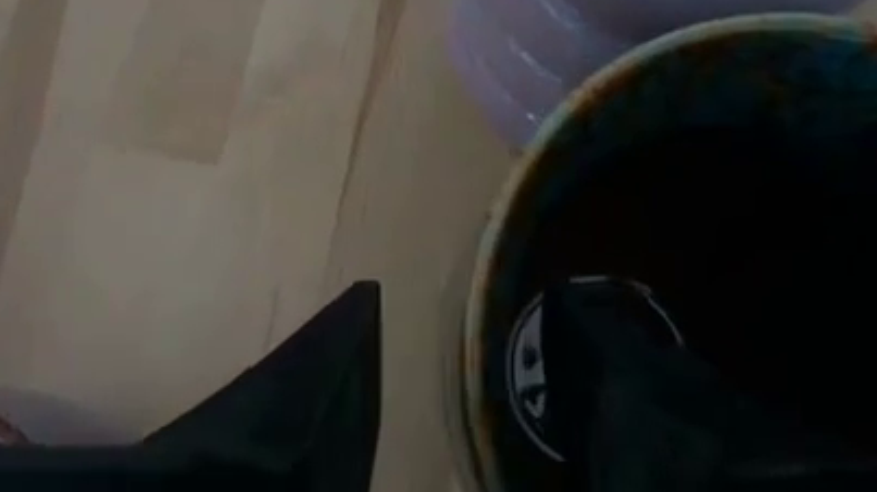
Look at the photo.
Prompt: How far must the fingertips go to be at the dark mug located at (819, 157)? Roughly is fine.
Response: 0.07 m

